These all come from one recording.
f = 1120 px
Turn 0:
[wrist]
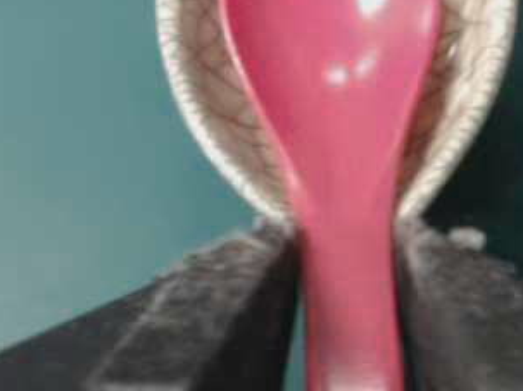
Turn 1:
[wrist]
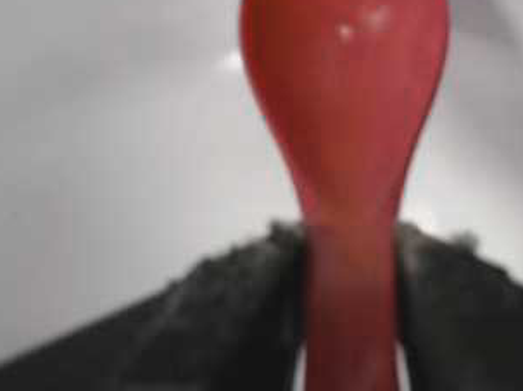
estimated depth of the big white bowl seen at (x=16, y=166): 9.4 inches
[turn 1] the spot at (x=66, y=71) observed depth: 9.4 inches
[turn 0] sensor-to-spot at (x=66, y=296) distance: 8.0 inches
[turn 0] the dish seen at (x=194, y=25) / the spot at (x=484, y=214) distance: 2.4 inches
